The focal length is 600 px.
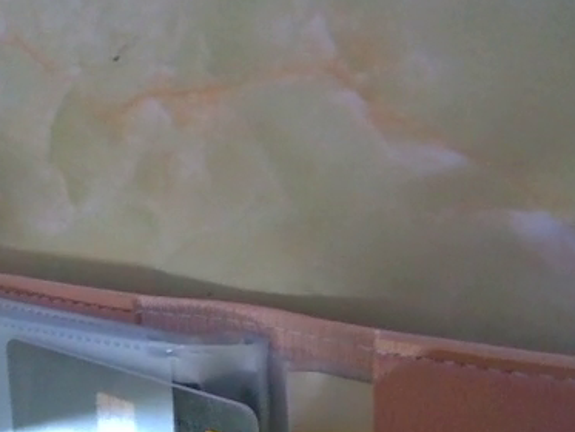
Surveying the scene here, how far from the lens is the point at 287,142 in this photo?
9.3 cm

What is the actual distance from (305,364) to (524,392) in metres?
0.03

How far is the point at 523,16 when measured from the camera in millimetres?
77

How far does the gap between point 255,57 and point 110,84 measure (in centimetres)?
2.9

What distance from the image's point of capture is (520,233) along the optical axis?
0.266 ft

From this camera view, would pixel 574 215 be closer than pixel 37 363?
Yes

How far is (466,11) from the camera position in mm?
80

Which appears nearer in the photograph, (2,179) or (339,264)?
(339,264)

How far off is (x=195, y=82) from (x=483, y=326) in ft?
0.19

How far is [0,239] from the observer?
125 mm

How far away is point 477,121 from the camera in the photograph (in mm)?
81

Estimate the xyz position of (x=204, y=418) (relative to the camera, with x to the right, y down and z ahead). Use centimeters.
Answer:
(-1.4, 3.5, 10.3)

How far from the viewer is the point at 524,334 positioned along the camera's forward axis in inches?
3.26

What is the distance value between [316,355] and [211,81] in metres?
0.05

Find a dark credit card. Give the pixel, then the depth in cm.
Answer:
(171,415), 10.6 cm

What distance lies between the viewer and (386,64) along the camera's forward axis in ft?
0.28

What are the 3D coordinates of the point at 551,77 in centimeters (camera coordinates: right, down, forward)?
(3.3, -1.8, 7.7)

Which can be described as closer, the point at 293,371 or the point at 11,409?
the point at 293,371
